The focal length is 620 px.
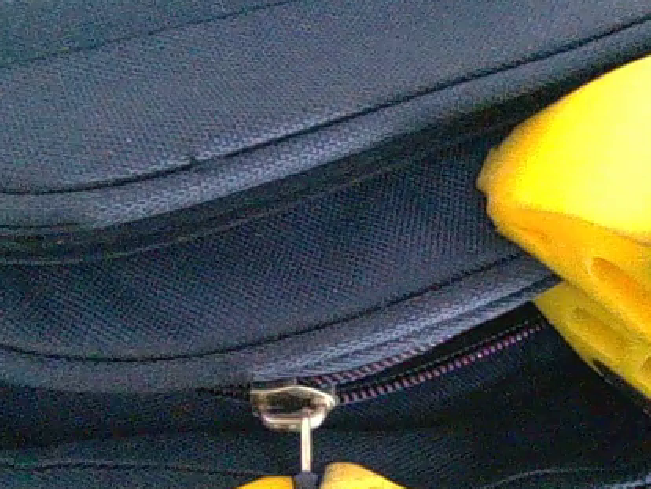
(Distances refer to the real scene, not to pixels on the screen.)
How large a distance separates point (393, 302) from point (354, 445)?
3.9cm

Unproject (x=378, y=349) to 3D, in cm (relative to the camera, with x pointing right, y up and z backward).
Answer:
(0.9, -1.8, -10.3)

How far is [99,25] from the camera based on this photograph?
10.4cm

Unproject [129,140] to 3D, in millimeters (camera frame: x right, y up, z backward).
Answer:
(-30, 16, -96)

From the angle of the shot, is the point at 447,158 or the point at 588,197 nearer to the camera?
the point at 588,197

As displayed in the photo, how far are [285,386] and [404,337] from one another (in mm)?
25

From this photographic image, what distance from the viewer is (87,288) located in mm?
106

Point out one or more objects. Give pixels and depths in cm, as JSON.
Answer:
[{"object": "slider", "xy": [293, 403], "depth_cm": 11.2}]

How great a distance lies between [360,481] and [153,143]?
5.9 centimetres

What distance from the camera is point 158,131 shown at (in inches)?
3.79

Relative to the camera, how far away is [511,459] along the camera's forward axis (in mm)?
129

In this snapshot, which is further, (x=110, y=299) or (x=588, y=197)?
(x=110, y=299)

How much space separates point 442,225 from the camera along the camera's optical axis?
10.8 cm

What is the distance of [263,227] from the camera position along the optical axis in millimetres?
109

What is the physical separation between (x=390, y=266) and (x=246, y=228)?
0.086 feet

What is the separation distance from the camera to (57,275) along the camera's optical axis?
10.5 centimetres

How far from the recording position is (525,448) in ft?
0.428
